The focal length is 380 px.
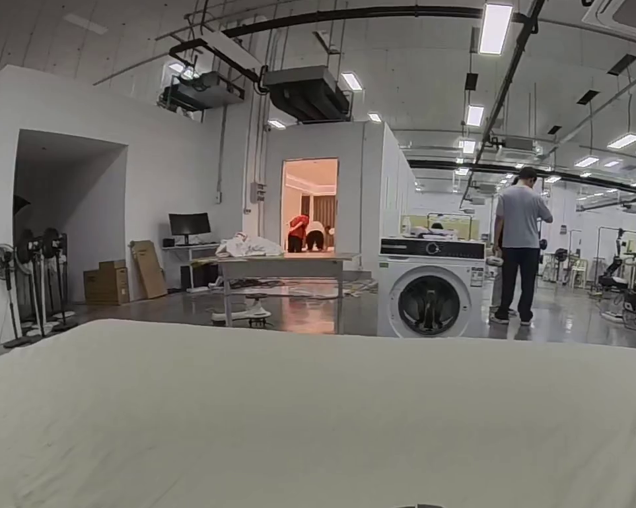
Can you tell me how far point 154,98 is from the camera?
640.6 centimetres

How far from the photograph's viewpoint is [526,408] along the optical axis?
0.498 metres

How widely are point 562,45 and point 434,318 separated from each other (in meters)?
7.081

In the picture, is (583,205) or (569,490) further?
(583,205)

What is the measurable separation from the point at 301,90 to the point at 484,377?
611.1cm

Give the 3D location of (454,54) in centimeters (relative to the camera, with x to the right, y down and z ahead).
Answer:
(264.6, -463.6, 747.6)

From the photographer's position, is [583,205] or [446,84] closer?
[583,205]

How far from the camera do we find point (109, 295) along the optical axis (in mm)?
5234

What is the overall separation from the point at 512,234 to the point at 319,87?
13.162 ft

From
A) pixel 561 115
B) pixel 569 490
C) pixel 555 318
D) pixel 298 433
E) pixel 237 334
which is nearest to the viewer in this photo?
pixel 569 490

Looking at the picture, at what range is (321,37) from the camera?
746.5 centimetres

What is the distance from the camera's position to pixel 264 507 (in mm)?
329

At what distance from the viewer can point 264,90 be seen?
652.4cm

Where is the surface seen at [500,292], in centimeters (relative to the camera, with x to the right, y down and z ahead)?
(192.3, 36.3, 365.4)

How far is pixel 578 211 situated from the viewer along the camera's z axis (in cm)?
676.3

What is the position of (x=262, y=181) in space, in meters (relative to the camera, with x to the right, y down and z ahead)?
(-1.126, -1.452, 7.496)

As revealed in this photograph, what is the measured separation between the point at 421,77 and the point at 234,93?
445.8 cm

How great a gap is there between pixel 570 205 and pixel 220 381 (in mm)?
8354

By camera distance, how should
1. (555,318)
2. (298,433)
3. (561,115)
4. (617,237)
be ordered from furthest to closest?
(561,115) → (617,237) → (555,318) → (298,433)

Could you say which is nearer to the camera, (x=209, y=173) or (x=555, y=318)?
(x=555, y=318)

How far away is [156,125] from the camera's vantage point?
585.7 cm

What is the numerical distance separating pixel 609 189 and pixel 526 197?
5357mm

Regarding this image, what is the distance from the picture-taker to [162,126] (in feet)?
19.566
